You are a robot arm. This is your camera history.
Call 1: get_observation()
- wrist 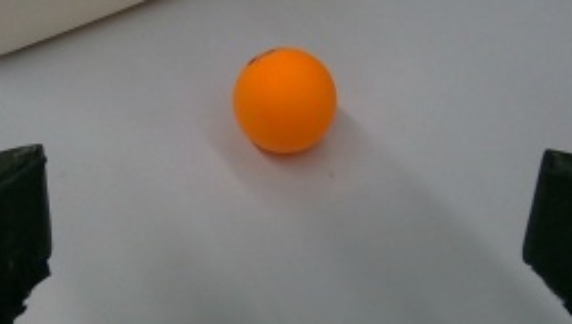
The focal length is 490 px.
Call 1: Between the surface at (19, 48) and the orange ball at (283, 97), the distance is 0.132 meters.
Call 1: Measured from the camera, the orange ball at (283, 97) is 0.174 meters away.
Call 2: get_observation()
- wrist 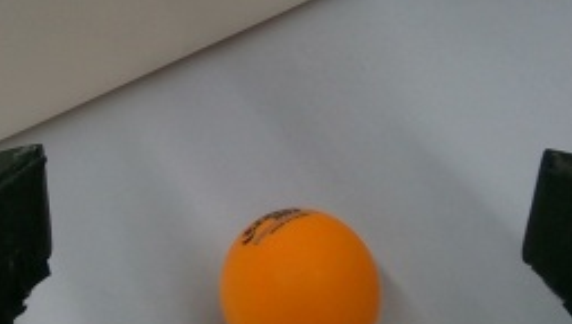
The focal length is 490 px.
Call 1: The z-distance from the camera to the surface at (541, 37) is 0.257 meters.
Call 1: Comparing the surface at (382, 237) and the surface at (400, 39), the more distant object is the surface at (400, 39).
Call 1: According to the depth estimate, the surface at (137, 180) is 0.184 meters from the camera.
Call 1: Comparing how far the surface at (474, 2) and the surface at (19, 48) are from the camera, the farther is the surface at (474, 2).
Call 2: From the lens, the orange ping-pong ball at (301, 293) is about 0.112 meters away.
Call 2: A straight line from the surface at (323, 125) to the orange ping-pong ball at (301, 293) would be 0.083 meters long.
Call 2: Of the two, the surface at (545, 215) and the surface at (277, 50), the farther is the surface at (277, 50).
